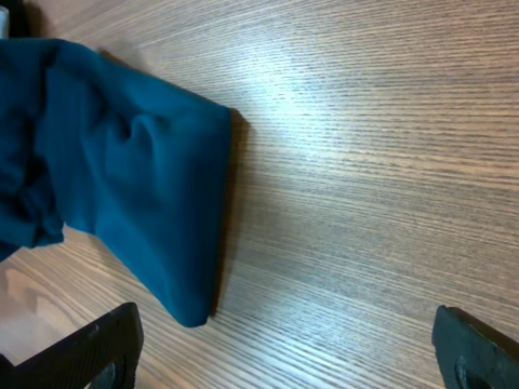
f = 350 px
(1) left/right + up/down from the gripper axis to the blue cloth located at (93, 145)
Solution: It's 19.0 cm to the left and 2.3 cm down.
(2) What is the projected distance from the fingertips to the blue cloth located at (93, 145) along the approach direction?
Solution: Looks like 24.2 cm.
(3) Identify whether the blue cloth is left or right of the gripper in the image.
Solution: Looks like left.
